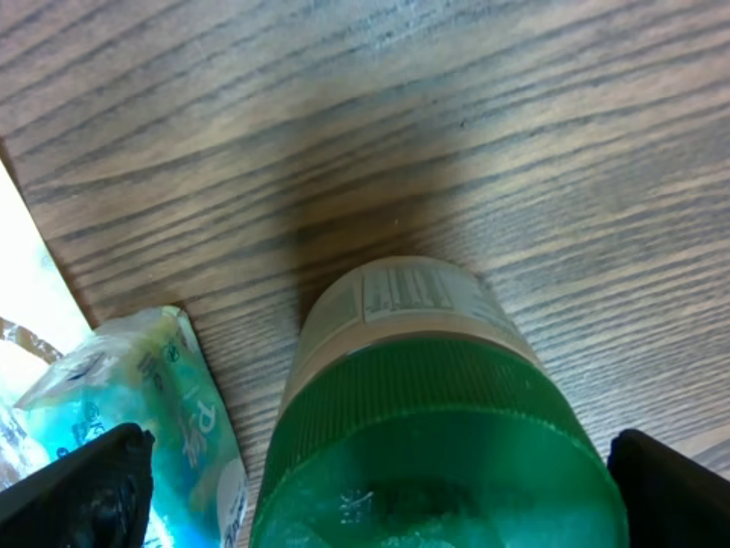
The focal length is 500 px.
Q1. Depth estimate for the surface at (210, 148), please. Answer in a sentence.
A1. The surface at (210, 148) appears at a camera distance of 143 mm.

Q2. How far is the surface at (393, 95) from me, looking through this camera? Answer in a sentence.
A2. From the viewpoint of this photo, the surface at (393, 95) is 139 mm away.

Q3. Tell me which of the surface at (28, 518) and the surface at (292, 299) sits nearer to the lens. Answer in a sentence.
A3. Between the surface at (28, 518) and the surface at (292, 299), the lens is nearest to the surface at (28, 518).

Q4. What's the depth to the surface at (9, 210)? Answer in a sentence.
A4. Relative to the camera, the surface at (9, 210) sits at a depth of 146 mm.

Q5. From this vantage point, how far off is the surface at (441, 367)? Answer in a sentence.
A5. The distance between the lens and the surface at (441, 367) is 81 mm.

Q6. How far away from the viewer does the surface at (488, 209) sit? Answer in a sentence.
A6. The camera sees the surface at (488, 209) at a depth of 149 mm.

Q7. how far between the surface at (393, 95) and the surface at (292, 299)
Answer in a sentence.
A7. The segment joining the surface at (393, 95) and the surface at (292, 299) has a length of 69 mm.

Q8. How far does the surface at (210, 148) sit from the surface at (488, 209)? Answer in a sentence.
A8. The surface at (488, 209) and the surface at (210, 148) are 84 mm apart.

